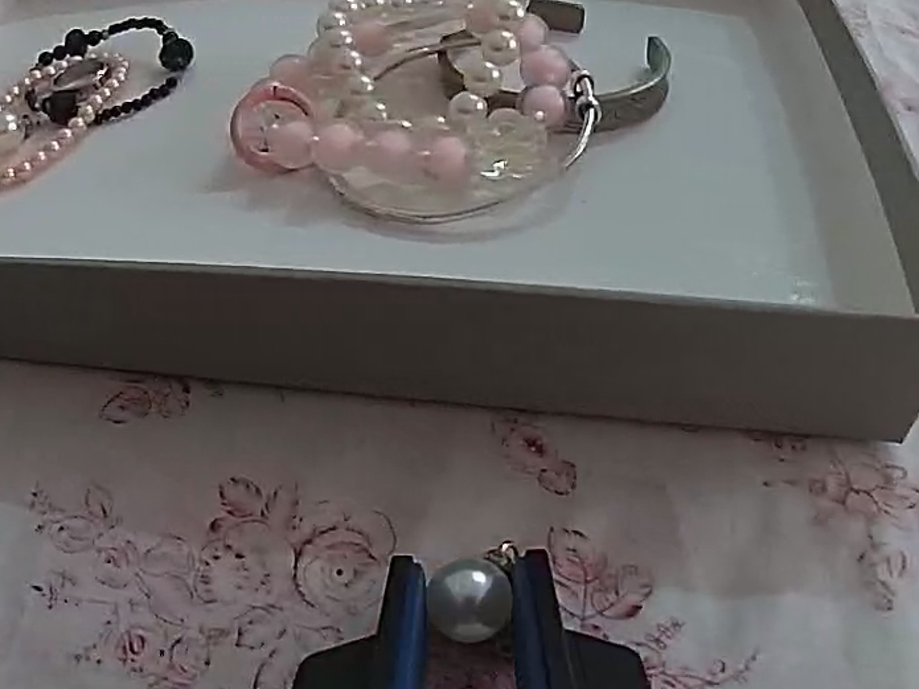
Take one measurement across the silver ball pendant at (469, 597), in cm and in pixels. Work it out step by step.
True span ≈ 1.3 cm
Opposite edges: (469, 558), (469, 643)
Span in pixels = 643 - 558 = 85 px
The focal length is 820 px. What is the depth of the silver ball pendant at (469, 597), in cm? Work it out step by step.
Depth = focal length · true span / span in pixels = 820 · 1.3 / 85 = 12.5 cm
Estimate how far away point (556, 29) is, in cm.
24.2
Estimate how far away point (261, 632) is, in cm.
12.5
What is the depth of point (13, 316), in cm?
14.7
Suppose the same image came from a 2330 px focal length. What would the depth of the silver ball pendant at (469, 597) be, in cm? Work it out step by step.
Depth = focal length · true span / span in pixels = 2330 · 1.3 / 85 = 35.6 cm
